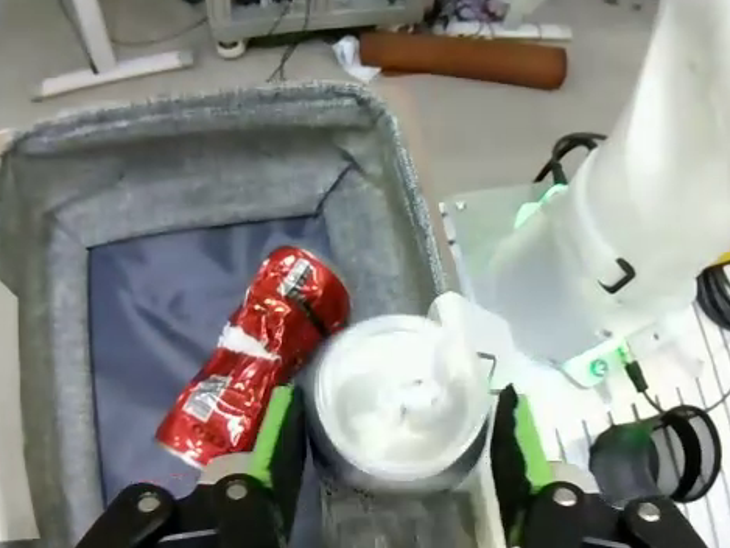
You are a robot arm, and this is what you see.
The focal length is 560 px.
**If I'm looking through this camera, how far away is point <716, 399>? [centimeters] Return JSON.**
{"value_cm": 51.4}

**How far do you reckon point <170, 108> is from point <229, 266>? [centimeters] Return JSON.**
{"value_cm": 10.6}

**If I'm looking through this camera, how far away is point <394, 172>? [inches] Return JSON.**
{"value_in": 12.1}

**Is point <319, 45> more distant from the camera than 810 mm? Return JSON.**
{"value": true}

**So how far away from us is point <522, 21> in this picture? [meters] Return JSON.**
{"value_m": 1.734}

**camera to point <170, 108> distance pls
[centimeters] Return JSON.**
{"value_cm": 29.0}

